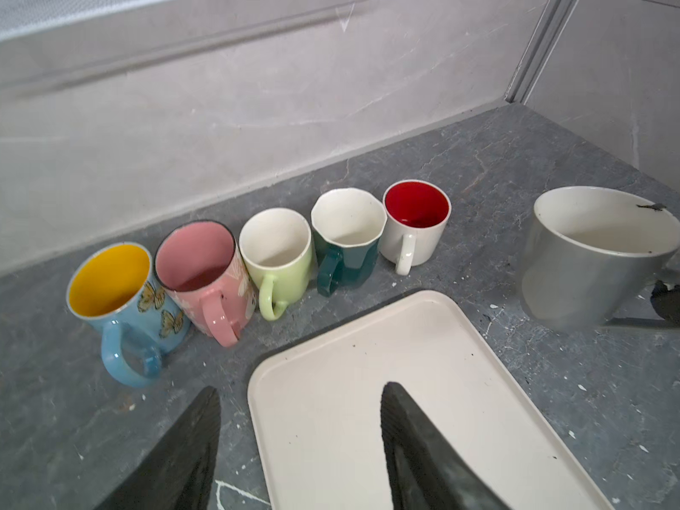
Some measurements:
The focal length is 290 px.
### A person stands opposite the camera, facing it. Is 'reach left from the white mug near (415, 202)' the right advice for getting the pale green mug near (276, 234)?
No.

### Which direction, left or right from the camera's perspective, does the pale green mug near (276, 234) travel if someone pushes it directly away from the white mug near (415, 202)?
Left.

